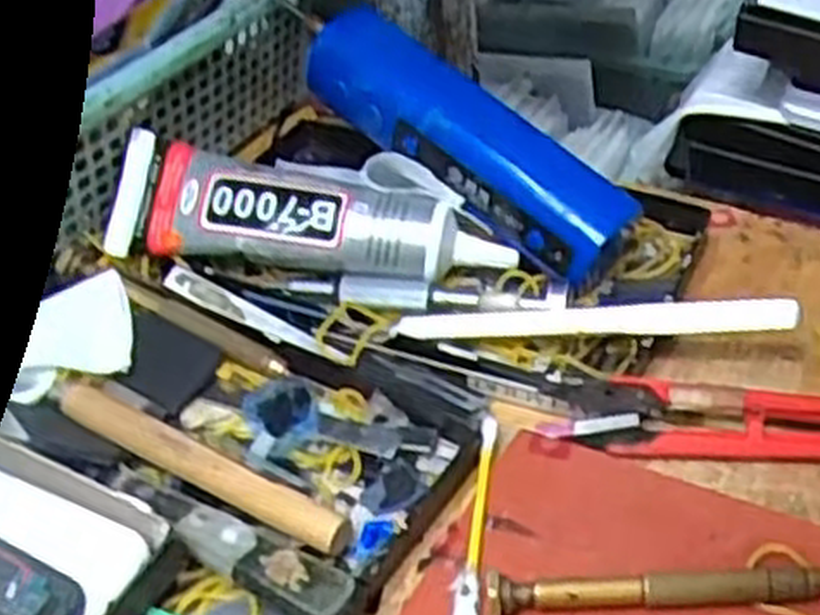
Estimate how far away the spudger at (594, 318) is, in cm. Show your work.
Opposite edges: (391, 331), (800, 313)
Actual size ≈ 13.1 cm
Apparent size = √((800 − 391)² + (331 − 313)²) = 409 px
Focal length ≈ 1120 px
Distance = focal length × actual size ÷ apparent size = 1120 × 13.1 ÷ 409 = 35.9 cm
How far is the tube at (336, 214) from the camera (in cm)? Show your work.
Opposite edges: (107, 222), (519, 256)
Actual size ≈ 14.2 cm
Apparent size = √((519 − 107)² + (256 − 222)²) = 413 px
Distance = focal length × actual size ÷ apparent size = 1120 × 14.2 ÷ 413 = 38.5 cm
